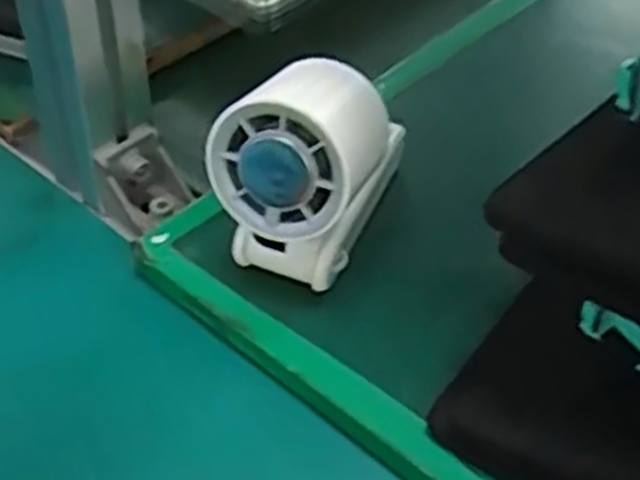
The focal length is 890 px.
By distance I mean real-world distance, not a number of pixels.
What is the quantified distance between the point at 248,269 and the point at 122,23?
0.468ft

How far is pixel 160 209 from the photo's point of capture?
446 millimetres

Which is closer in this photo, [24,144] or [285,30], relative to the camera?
[24,144]

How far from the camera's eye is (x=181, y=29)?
0.56 metres

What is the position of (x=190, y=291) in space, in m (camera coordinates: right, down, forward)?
(-0.058, 0.023, 0.398)

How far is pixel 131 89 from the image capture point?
47.0cm

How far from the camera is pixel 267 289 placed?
16.08 inches

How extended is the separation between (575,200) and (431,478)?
0.382ft

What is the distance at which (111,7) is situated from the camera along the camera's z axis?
428 millimetres

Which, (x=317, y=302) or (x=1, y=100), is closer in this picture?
(x=317, y=302)

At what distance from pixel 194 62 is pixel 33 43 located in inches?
4.20

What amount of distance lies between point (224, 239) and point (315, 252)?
0.06 metres

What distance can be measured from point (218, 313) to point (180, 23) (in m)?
0.24

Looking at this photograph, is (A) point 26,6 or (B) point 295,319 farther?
(A) point 26,6

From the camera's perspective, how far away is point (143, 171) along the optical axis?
1.453 feet

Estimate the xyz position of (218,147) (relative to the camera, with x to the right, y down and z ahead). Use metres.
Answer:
(-0.042, -0.038, 0.365)

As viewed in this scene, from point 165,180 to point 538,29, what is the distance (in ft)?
0.87

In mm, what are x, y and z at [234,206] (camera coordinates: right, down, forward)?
(-36, -14, 379)

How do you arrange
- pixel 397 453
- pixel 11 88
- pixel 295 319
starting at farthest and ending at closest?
pixel 11 88 → pixel 295 319 → pixel 397 453

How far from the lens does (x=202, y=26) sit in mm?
562

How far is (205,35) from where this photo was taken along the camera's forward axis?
56.3 centimetres

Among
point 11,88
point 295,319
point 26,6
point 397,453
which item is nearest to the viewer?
point 397,453

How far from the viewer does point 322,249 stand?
384mm
